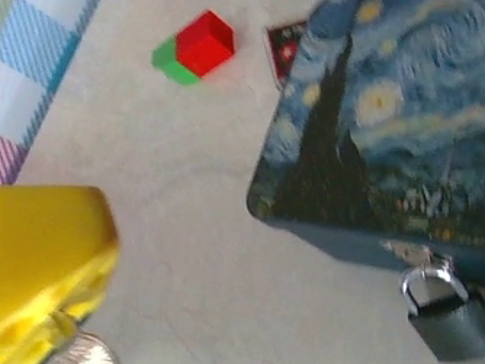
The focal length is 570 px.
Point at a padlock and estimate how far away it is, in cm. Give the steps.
Position in the image: (458, 325)
Edges: (415, 267), (481, 357)
Size in pixels = √((481 - 415)² + (357 - 267)²) = 112 px
Actual size ≈ 4.8 cm
Distance from the camera = focal length · actual size / size in pixels = 570 · 4.8 / 112 = 24.4 cm
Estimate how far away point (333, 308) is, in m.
0.317
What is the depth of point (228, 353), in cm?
35.9
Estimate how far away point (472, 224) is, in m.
0.201
